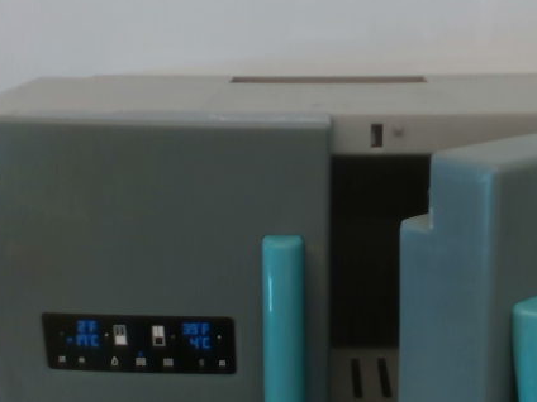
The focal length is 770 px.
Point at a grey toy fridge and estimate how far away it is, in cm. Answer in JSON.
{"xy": [155, 111], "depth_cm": 32.8}
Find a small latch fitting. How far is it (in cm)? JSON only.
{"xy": [379, 137], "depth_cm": 34.7}
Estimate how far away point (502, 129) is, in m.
0.350
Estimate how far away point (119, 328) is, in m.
0.343
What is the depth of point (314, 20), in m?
0.552
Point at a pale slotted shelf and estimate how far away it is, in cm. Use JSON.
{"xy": [366, 379], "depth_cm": 41.9}
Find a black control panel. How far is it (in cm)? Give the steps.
Pixel: (138, 341)
Endpoints: (45, 342), (234, 346)
Apparent span = sqrt((234 - 45)**2 + (346 - 342)**2) = 189 px
Actual span ~ 8.3 cm
Depth = focal length * actual span / apparent span = 770 * 8.3 / 189 = 33.8 cm
